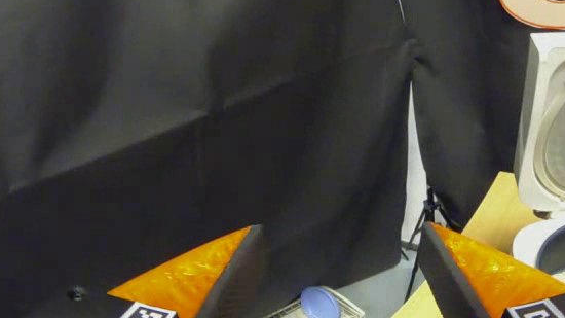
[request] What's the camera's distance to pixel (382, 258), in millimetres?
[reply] 1307 mm.
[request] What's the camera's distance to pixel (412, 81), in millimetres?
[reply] 917 mm.
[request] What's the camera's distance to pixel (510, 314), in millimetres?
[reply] 65 mm.
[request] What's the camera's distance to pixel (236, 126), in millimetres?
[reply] 570 mm.
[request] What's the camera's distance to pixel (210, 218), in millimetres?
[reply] 590 mm.
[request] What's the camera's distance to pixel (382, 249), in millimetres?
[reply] 1257 mm.
